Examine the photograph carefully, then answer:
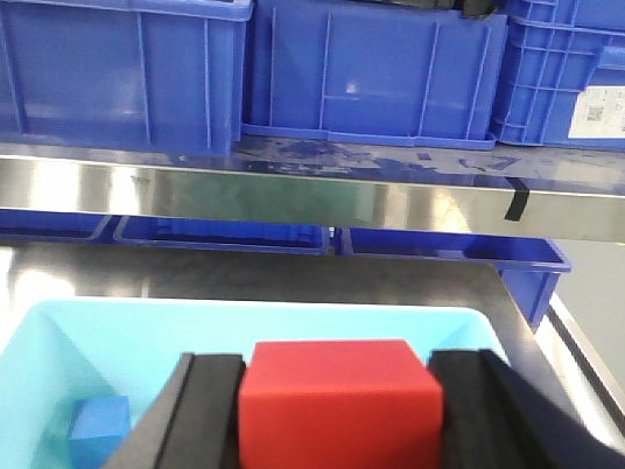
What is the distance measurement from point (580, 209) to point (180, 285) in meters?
0.447

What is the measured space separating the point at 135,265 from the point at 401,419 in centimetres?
56.8

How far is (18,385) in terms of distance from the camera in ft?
1.226

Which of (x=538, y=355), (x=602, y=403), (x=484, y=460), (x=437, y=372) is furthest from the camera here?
(x=602, y=403)

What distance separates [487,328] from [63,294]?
40.0cm

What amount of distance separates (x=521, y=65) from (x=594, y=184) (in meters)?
0.194

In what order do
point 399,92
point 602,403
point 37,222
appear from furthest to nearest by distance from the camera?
point 37,222
point 602,403
point 399,92

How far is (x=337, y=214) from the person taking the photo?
635 millimetres

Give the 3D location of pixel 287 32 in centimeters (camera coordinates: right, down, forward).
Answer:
(-3.1, -25.3, 72.0)

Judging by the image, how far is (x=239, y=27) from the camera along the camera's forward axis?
2.014 ft

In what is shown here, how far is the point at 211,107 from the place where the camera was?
65.0 cm

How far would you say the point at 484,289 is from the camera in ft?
2.084

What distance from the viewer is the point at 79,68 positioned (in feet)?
2.036

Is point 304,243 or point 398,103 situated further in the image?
point 304,243

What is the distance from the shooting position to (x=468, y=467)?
79 millimetres

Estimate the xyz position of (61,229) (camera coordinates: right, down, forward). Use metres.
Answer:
(-0.585, -0.012, 1.375)

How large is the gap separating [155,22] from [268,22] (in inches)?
6.35

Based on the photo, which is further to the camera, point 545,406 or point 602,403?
point 602,403

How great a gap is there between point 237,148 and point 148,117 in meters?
0.107

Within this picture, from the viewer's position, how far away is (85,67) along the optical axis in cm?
62.0

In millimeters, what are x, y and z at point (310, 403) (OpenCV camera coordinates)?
(0, 27, 92)

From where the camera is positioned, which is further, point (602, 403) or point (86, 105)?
point (602, 403)

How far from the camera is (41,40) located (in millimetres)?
605
